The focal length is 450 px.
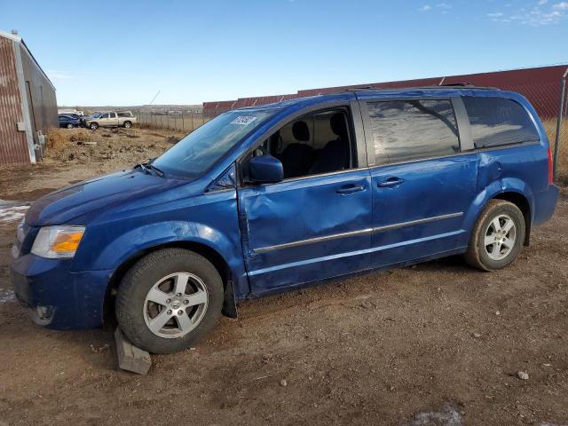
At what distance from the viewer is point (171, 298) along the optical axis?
3.19 metres

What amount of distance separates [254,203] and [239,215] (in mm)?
141

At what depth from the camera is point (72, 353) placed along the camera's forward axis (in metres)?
3.32

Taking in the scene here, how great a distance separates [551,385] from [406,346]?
92 cm

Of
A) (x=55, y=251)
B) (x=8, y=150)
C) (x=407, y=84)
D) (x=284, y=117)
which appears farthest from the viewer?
(x=407, y=84)

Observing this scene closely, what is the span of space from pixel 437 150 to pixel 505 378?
2.02m

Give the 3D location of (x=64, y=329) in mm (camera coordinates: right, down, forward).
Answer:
(-1501, 797, 3104)

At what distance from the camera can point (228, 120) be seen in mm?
4227

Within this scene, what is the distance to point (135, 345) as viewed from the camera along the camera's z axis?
3.22m

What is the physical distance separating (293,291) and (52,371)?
1.88m

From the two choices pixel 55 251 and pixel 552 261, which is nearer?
pixel 55 251

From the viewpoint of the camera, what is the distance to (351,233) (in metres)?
3.69

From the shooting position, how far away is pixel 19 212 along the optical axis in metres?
7.85

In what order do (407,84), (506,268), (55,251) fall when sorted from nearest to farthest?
(55,251) → (506,268) → (407,84)

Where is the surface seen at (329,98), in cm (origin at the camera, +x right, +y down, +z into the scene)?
(38, -95, 380)

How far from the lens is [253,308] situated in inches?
157

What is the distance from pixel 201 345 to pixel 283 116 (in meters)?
1.87

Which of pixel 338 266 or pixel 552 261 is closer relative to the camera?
pixel 338 266

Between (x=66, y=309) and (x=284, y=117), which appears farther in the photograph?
(x=284, y=117)

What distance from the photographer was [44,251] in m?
3.02

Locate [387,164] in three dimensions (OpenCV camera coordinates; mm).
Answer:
(874, -409, 3840)

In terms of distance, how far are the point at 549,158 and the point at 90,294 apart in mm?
4506

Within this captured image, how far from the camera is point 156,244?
121 inches
